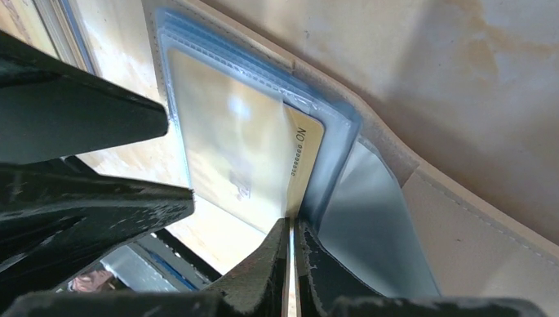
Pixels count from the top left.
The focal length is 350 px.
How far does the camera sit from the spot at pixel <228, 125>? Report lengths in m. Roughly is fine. Around 0.14 meters.
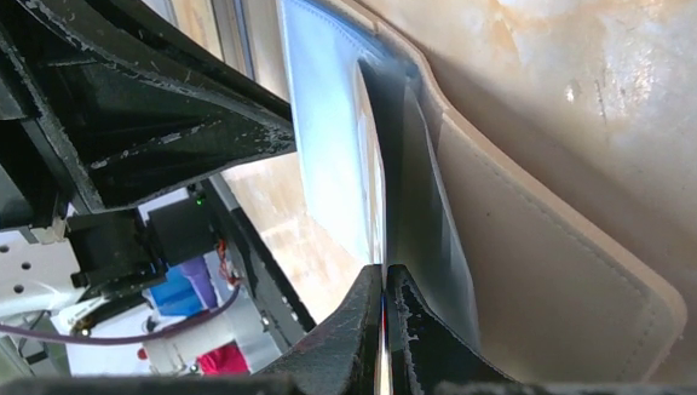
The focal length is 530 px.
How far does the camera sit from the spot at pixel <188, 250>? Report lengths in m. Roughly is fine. Around 0.55 meters.
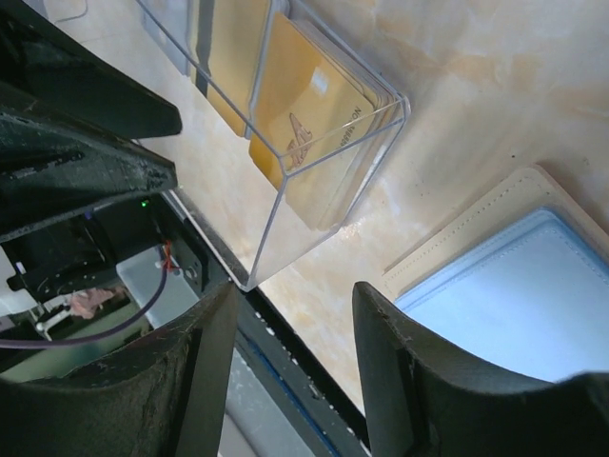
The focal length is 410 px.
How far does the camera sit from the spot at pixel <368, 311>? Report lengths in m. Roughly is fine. Around 0.11 meters.
